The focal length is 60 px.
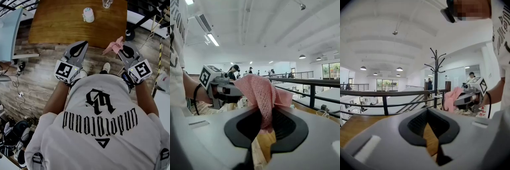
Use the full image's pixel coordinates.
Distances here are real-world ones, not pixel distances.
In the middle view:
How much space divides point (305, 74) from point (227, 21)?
301.99 inches

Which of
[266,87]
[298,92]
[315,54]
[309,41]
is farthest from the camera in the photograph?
[315,54]

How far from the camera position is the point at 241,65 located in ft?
18.423

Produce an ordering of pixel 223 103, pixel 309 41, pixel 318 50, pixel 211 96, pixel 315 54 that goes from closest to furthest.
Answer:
1. pixel 211 96
2. pixel 223 103
3. pixel 309 41
4. pixel 318 50
5. pixel 315 54

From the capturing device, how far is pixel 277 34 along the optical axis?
3.098 meters

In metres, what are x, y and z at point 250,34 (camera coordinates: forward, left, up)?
(3.152, 0.390, 3.002)

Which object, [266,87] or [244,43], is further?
[244,43]

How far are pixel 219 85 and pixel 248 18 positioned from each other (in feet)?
10.311

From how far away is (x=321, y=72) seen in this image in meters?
4.641

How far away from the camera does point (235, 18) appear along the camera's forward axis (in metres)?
1.889

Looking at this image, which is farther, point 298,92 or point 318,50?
point 318,50

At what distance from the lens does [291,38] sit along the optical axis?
3.326 m

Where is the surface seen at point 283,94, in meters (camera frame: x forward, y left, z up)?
(0.109, -0.050, -0.018)

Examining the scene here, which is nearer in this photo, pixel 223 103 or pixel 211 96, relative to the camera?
pixel 211 96

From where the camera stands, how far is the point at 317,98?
0.617 m

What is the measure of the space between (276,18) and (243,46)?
3025 millimetres

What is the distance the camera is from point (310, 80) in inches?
26.74

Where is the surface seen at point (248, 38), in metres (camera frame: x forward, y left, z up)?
(3.555, 0.570, 2.991)

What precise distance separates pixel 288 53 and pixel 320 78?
4.754 metres

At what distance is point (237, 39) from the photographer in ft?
11.730

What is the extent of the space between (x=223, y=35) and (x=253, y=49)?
7.548 feet

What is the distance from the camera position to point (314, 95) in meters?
0.659

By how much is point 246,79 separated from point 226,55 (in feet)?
17.541
